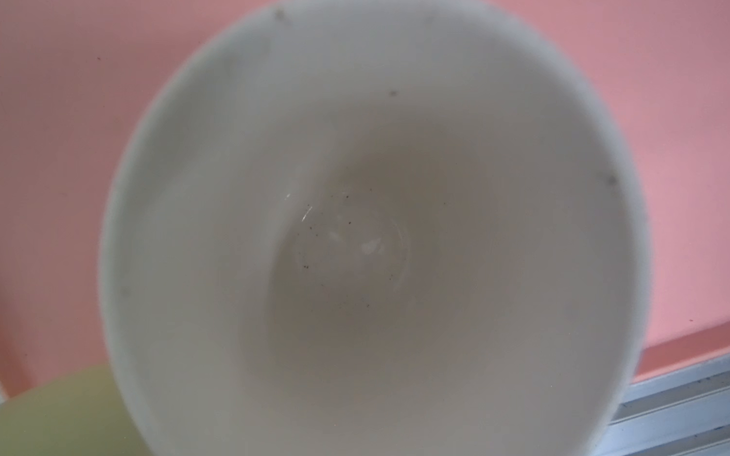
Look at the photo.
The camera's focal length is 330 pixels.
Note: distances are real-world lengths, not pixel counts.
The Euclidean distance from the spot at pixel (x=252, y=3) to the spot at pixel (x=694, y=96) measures 19 cm.
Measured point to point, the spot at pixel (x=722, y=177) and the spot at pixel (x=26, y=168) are 32 cm apart.
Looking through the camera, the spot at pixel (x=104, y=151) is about 14 cm away.
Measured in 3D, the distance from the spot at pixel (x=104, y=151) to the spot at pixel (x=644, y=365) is 28 cm.
